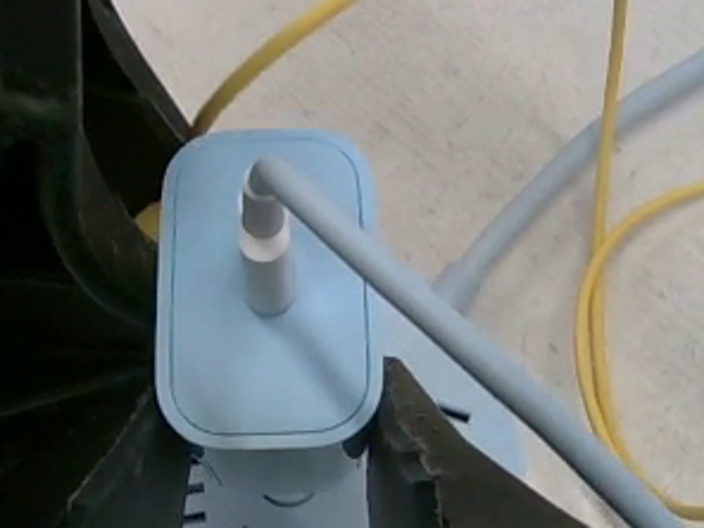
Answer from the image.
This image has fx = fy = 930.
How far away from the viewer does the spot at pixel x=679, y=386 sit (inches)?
Roughly 8.8 in
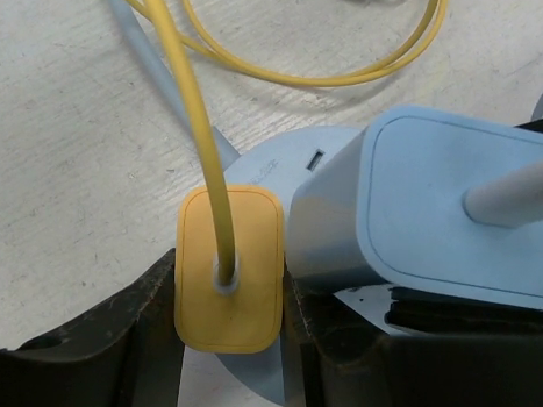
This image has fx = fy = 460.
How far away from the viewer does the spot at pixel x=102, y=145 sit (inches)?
Roughly 7.1 in
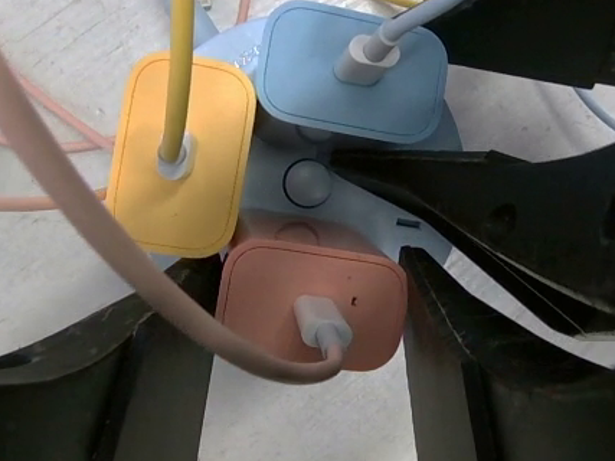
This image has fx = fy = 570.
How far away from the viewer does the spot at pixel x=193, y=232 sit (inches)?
Roughly 4.7 in
